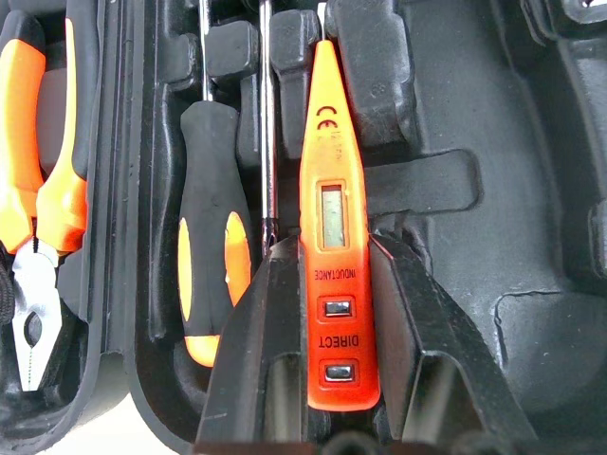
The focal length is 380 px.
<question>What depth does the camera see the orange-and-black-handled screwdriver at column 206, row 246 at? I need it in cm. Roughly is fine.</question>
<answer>10</answer>
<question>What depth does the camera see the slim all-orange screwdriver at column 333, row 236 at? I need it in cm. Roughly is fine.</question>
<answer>9</answer>
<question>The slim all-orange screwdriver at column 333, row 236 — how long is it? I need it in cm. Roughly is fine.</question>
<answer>10</answer>
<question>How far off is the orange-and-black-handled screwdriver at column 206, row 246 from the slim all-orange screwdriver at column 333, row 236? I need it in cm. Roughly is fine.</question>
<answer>3</answer>
